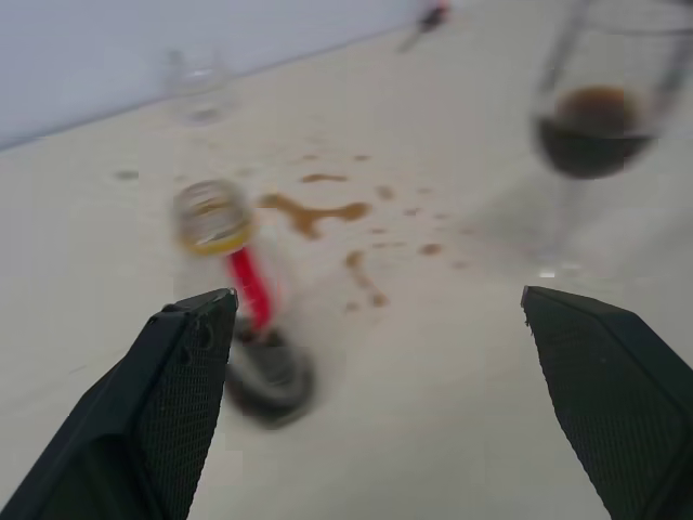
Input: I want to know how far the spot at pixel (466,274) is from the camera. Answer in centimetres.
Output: 31.7
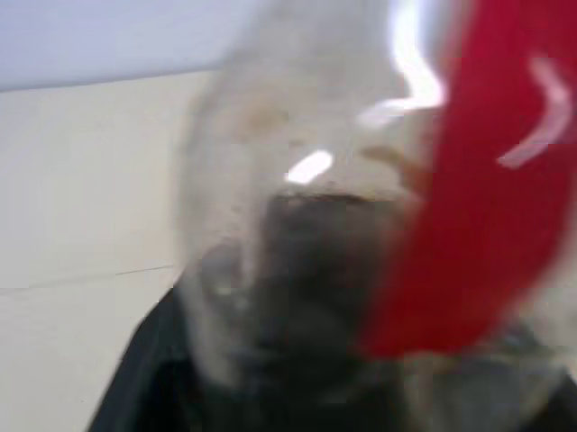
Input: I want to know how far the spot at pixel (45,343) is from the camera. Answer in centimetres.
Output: 15.5
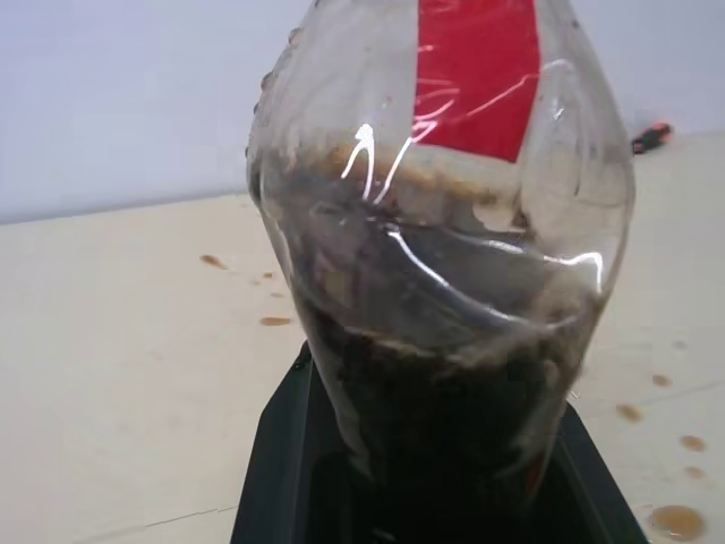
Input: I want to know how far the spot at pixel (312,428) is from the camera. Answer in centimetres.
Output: 6.2
